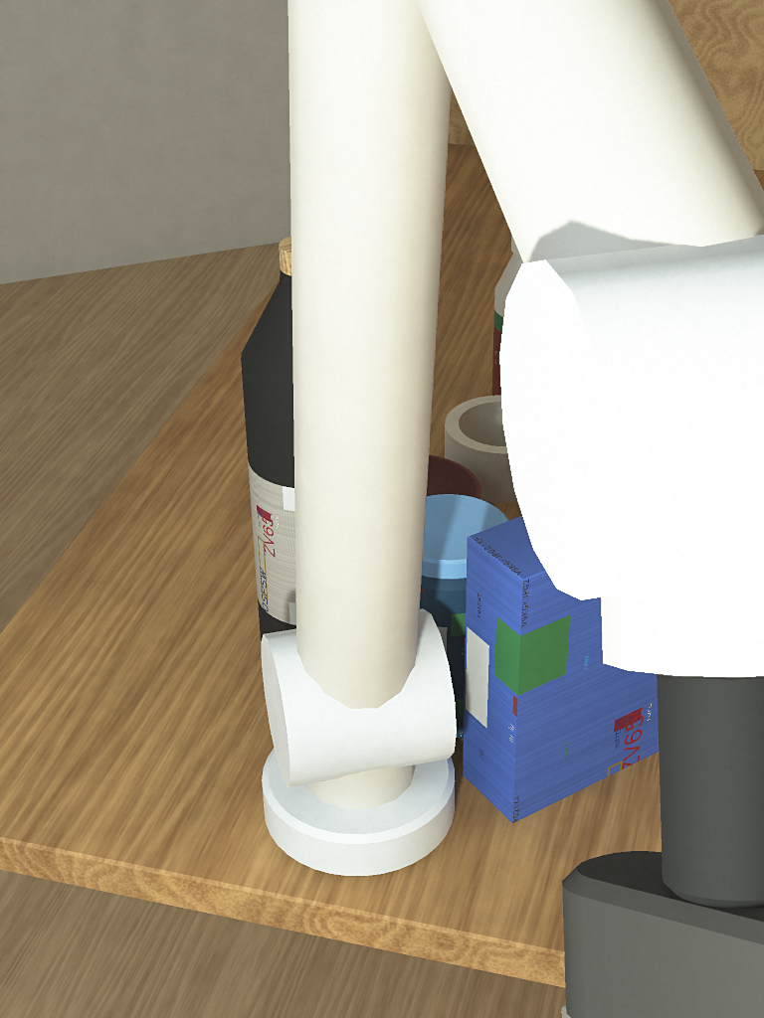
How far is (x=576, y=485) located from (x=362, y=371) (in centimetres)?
35.0

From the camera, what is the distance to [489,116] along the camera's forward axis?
47.1cm

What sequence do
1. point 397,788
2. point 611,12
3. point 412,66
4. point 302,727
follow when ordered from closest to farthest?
point 611,12
point 412,66
point 302,727
point 397,788

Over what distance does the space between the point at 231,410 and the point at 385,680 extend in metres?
0.599

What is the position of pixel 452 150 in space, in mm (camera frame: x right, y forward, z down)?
(89, 2018, -455)

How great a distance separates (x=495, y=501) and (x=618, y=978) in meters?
0.884

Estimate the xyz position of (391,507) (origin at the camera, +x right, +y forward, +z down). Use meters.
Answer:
(0.005, 0.821, -0.001)

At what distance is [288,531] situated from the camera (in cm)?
107.8

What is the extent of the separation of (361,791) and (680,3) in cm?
123.9

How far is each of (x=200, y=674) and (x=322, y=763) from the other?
0.231 m

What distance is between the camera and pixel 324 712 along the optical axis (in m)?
0.920

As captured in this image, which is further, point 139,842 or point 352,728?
point 139,842

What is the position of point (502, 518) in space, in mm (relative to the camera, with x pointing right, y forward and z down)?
(79, 1035, 6)

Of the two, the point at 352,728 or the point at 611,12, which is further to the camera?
the point at 352,728

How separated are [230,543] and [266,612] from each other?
0.512 ft

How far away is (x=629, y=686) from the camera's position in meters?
1.010

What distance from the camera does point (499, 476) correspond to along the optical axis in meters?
1.310

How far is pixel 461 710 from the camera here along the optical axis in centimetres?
105.7

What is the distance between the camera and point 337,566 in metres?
0.848

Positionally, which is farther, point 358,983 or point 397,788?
point 358,983

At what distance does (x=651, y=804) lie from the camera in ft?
3.353

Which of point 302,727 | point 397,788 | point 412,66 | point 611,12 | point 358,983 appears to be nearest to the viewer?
point 611,12

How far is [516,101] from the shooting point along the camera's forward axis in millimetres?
460
